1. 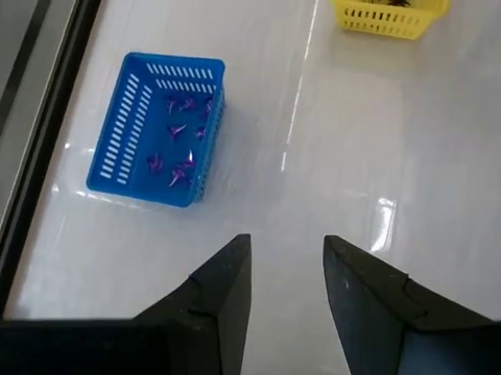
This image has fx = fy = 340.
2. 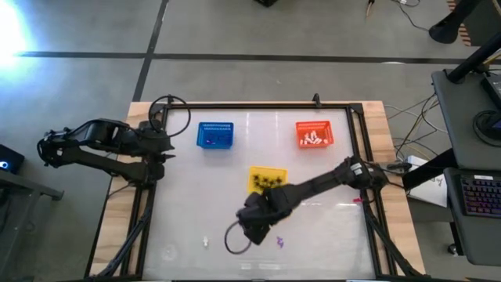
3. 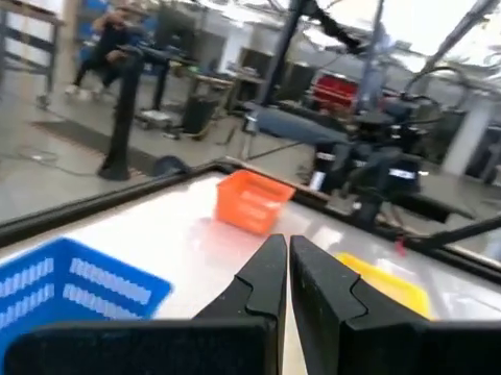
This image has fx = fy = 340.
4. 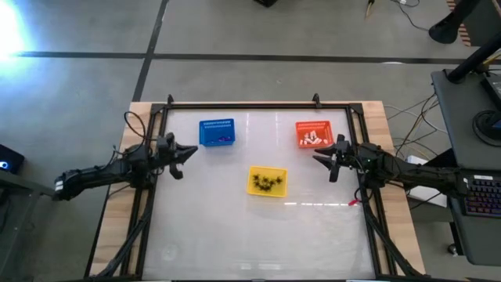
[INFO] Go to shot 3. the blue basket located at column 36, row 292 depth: 26.7 cm
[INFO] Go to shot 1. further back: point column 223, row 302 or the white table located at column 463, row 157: the white table located at column 463, row 157
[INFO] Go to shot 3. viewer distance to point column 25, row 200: 211.7 cm
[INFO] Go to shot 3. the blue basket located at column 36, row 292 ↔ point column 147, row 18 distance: 454.4 cm
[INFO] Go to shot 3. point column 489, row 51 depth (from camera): 375.5 cm
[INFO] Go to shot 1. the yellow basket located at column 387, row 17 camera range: 33.8 cm
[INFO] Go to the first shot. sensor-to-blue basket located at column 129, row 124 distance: 37.8 cm
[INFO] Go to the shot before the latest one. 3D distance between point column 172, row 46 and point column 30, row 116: 185.3 cm
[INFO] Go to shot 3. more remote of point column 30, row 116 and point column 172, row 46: point column 172, row 46
